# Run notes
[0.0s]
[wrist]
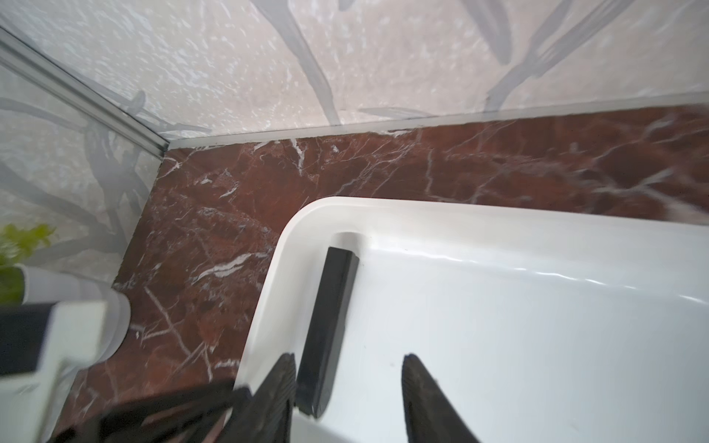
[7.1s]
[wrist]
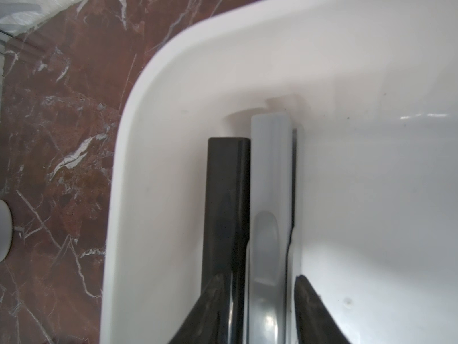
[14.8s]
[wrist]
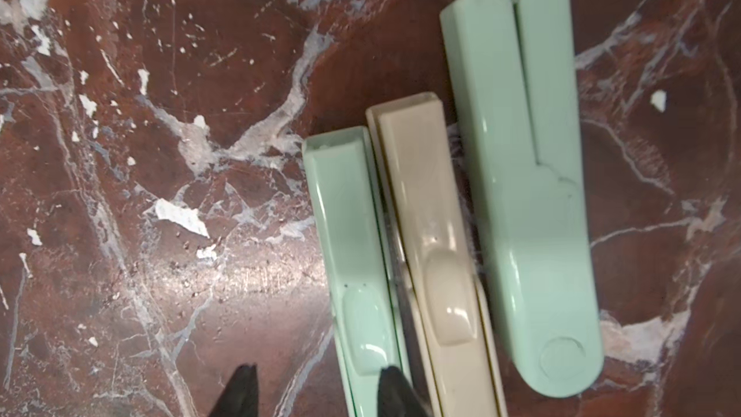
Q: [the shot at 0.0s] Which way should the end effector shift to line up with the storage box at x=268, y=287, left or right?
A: left
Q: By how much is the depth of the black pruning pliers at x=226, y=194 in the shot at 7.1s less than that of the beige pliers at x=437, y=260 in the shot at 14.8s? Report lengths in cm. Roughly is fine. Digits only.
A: 3
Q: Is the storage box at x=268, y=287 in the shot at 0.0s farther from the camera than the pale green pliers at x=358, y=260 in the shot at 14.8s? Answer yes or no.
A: Yes.
